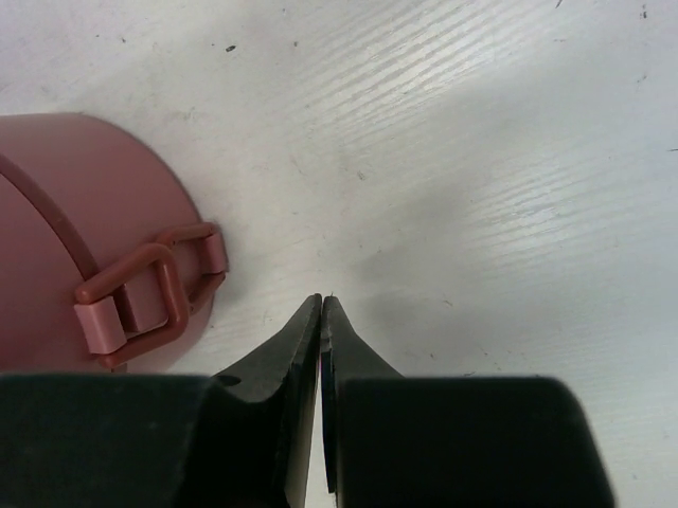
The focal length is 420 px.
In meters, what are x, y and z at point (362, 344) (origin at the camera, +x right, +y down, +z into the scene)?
(0.006, 0.020, 0.098)

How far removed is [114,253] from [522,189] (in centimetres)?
15.2

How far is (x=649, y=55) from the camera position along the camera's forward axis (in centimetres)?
13.3

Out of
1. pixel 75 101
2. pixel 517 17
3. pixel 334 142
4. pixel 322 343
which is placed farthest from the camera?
pixel 75 101

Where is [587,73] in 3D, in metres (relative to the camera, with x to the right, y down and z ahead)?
(0.084, -0.064, 0.139)

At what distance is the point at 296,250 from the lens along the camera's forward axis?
0.192 meters

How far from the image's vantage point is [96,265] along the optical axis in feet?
0.453

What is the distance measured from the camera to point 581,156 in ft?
0.486

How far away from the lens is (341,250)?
186 millimetres

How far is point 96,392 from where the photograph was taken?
33mm

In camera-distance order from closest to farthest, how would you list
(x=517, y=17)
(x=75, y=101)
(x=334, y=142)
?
(x=517, y=17) < (x=334, y=142) < (x=75, y=101)

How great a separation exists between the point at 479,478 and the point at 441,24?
0.155m

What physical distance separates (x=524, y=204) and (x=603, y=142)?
0.033 metres

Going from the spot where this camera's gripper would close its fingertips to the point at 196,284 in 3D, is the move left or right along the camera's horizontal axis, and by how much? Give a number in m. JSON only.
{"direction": "left", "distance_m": 0.059}

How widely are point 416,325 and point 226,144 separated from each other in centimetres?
11.8

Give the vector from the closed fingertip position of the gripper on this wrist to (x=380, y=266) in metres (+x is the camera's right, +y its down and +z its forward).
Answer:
(0.025, -0.014, 0.034)

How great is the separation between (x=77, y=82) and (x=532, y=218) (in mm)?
210

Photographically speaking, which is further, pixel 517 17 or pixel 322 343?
pixel 517 17

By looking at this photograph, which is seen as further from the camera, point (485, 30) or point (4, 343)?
point (485, 30)

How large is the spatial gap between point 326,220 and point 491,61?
0.088 metres

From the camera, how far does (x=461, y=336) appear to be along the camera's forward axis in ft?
0.608

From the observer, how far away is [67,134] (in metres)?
0.163

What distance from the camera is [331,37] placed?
15.6cm

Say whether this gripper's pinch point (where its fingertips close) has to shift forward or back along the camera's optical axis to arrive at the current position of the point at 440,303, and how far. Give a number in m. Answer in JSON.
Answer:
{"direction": "forward", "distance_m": 0.033}

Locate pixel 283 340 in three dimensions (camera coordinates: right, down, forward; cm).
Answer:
(-1.3, 1.9, 9.9)

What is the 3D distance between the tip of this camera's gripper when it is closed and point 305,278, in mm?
48
